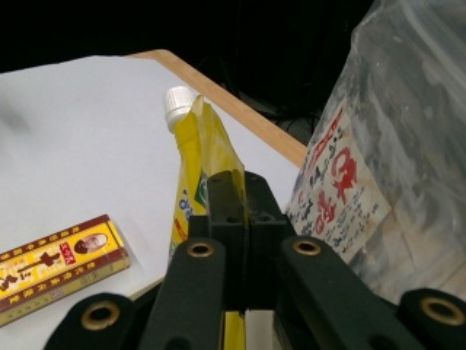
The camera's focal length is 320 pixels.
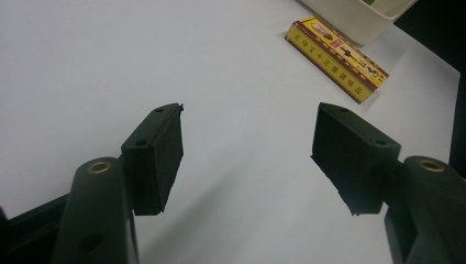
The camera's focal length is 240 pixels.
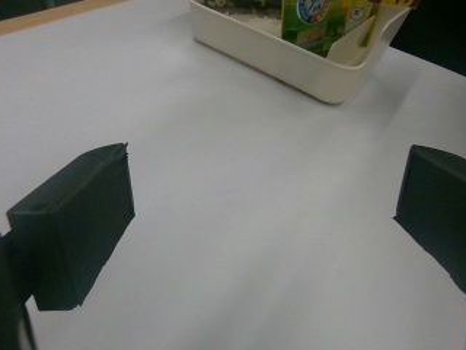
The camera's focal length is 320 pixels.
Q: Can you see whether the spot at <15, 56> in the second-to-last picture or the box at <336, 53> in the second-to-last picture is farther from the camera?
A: the box at <336, 53> in the second-to-last picture
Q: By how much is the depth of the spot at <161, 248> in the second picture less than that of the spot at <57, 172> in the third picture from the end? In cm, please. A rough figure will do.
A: 27 centimeters
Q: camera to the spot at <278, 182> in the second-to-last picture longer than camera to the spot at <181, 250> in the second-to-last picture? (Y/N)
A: Y
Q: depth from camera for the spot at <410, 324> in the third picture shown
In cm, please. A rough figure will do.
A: 19 centimeters
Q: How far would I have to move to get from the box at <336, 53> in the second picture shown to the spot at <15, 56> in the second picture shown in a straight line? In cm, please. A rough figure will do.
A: 29 centimeters
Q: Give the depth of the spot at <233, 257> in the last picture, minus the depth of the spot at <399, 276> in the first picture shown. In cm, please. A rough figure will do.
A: 9 centimeters
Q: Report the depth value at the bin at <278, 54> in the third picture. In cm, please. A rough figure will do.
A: 34 centimeters
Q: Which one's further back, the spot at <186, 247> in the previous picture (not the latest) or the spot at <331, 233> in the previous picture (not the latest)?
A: the spot at <331, 233> in the previous picture (not the latest)
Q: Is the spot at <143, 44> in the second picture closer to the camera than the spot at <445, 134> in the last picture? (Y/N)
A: Y
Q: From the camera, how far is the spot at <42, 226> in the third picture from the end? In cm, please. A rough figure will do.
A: 33 centimeters
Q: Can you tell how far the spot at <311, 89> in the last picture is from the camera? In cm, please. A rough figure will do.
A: 34 centimeters
